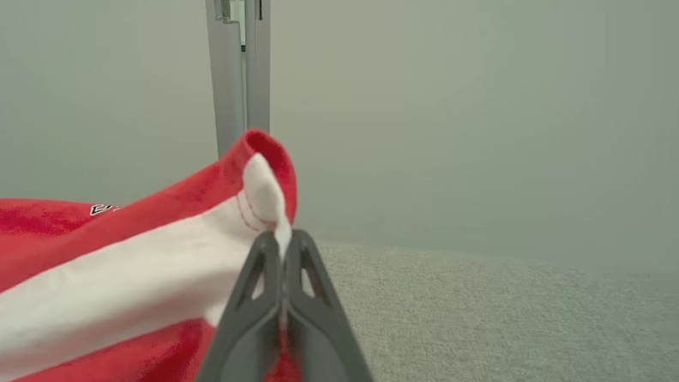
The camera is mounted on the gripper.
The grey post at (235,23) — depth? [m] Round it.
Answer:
0.49 meters
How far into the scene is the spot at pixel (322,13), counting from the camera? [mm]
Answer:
486 millimeters
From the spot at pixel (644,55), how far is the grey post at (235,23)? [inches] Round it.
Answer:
17 inches
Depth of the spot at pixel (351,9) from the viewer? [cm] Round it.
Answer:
48 centimeters
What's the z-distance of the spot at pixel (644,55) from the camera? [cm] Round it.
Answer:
50 centimeters
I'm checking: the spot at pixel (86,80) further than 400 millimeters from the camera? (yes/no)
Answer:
yes
